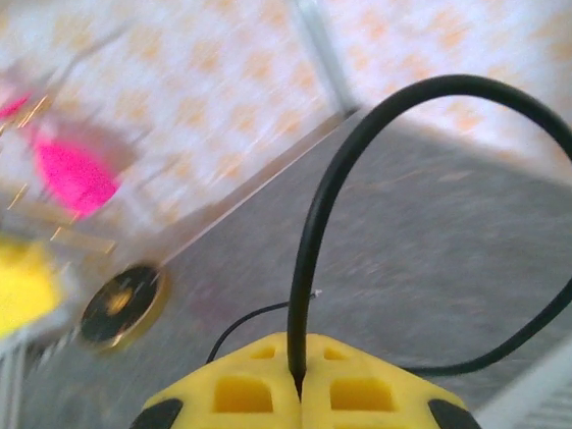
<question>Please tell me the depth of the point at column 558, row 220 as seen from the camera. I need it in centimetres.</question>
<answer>40.4</answer>
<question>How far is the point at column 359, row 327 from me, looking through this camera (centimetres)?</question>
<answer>42.7</answer>
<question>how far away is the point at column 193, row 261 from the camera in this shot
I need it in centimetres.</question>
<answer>64.9</answer>
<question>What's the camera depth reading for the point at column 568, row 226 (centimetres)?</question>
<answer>39.5</answer>
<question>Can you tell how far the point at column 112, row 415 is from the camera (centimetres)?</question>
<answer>50.1</answer>
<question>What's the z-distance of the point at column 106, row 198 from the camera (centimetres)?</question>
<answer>59.3</answer>
